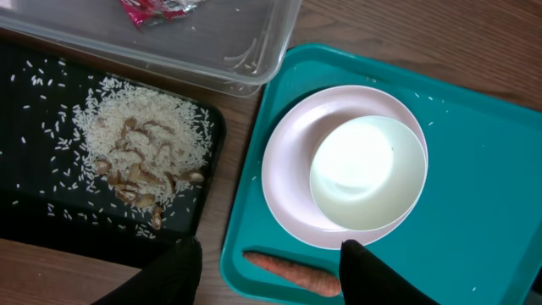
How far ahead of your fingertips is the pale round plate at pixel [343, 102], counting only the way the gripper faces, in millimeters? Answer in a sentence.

For the fingertips to be even with the pale round plate at pixel [343, 102], the arm must advance 215 millimeters.

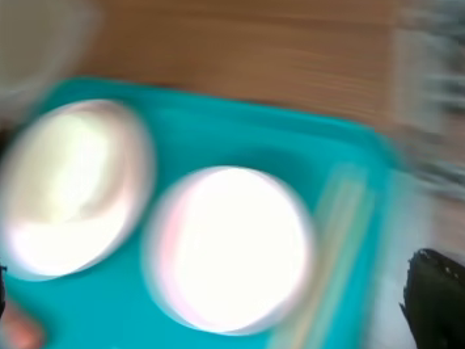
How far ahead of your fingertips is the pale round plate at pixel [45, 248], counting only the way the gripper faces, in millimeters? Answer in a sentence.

For the fingertips to be even with the pale round plate at pixel [45, 248], the arm must advance 265 millimeters.

